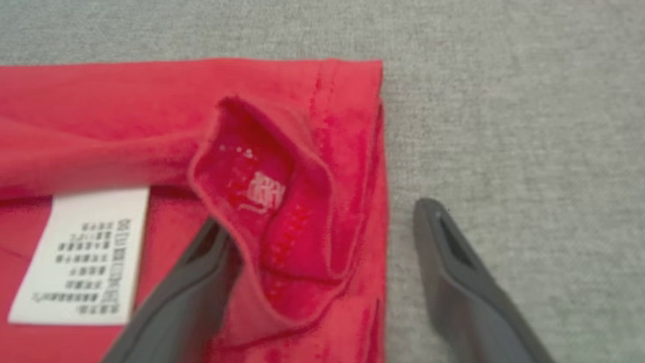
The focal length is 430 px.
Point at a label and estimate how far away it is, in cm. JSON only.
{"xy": [77, 288], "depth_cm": 9.3}
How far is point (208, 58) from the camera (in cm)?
13.0
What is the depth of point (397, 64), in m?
0.13
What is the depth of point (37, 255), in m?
0.10
